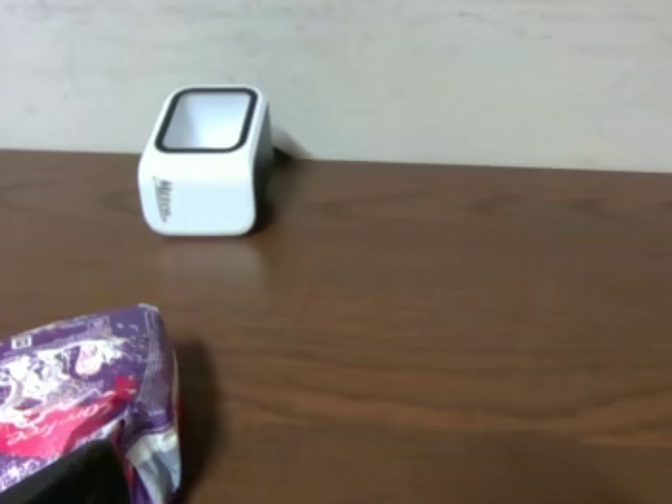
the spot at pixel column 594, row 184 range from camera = 53.6 cm.
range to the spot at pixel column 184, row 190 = 48.2 cm.
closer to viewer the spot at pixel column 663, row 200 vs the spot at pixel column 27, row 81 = The spot at pixel column 663, row 200.
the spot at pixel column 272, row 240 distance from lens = 49.2 cm.
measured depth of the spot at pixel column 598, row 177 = 55.1 cm.
